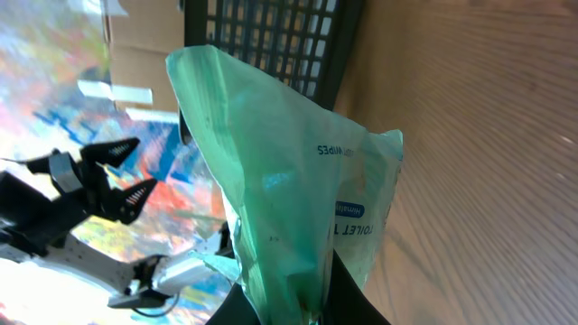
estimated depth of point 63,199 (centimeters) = 43.8
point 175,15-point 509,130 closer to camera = point 509,130
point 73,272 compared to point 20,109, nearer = point 73,272
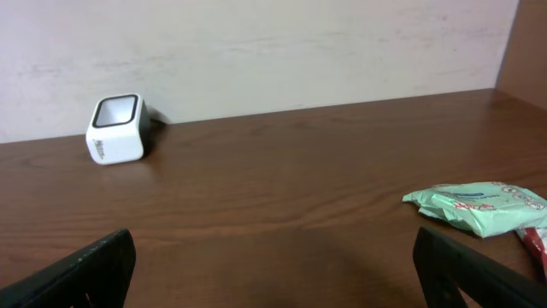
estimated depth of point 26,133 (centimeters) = 60.5
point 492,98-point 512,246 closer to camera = point 512,246
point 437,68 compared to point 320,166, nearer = point 320,166
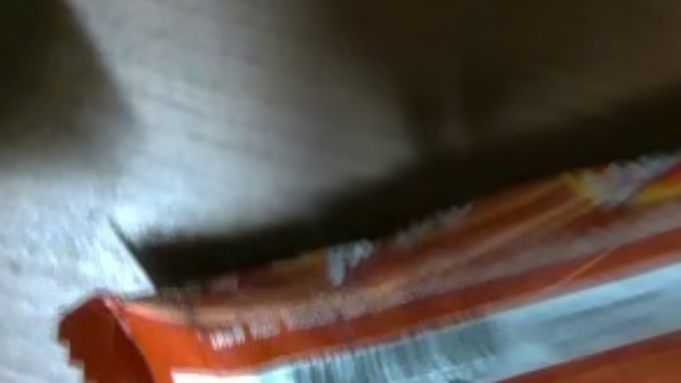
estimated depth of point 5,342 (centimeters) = 13.8
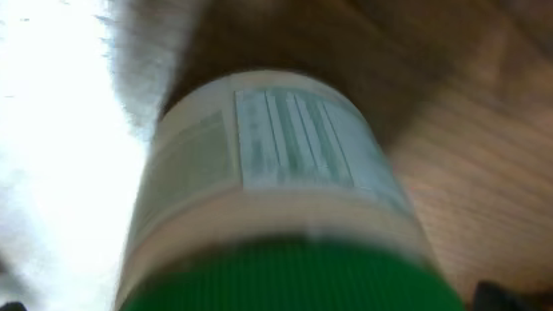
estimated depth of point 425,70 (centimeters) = 12.0
